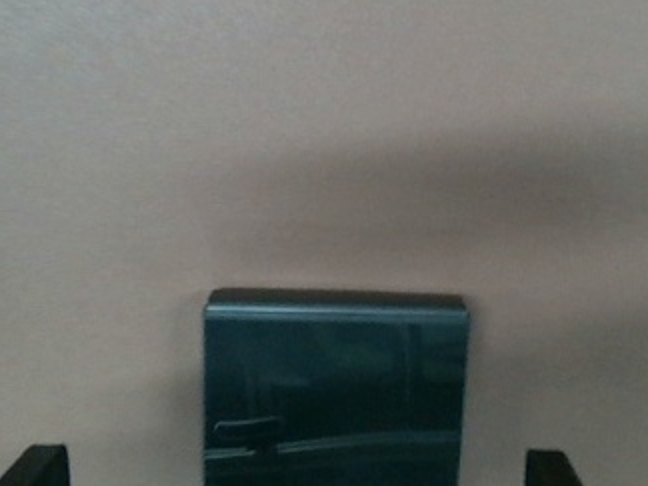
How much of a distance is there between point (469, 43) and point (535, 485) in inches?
4.71

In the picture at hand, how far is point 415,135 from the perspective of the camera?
0.214 meters

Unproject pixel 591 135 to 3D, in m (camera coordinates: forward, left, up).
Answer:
(0.214, -0.075, 0.031)

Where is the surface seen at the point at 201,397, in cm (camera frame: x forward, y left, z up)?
(23.2, 3.6, -4.5)

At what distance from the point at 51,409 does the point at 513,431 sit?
0.137m

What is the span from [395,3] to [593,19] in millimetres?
55

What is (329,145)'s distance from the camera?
21.5cm

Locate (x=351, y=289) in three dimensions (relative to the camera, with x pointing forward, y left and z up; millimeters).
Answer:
(224, -8, -13)

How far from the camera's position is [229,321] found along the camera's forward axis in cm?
21.0

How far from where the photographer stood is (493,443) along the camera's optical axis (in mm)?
236

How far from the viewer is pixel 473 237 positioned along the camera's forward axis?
0.725ft

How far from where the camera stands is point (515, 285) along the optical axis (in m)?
0.224

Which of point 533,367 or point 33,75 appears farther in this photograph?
point 533,367

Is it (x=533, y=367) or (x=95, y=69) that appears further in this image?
(x=533, y=367)

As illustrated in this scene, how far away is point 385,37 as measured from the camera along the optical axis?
0.681ft

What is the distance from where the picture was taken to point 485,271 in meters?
0.223

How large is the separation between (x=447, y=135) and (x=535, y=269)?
4.7cm

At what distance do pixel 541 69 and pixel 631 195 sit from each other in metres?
0.045

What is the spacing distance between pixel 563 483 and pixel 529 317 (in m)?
0.097

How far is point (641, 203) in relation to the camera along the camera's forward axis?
21.8cm
